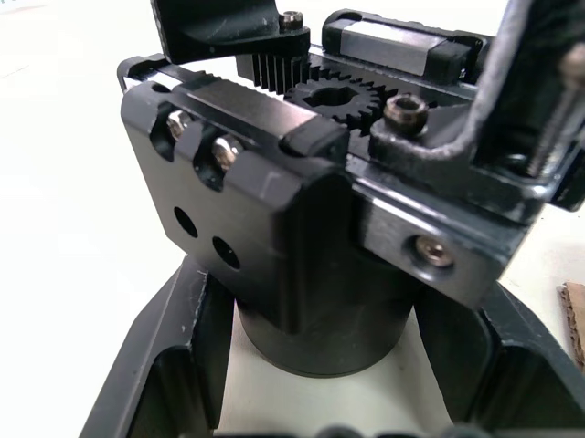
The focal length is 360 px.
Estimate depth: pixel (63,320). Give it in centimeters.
9.8 centimeters

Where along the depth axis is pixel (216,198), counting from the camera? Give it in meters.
0.052 meters

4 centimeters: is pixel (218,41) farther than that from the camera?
yes

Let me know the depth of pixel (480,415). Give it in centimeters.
6.5 centimeters

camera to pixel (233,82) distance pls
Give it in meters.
0.061 meters

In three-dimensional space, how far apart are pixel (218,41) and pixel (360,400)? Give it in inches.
3.3 inches

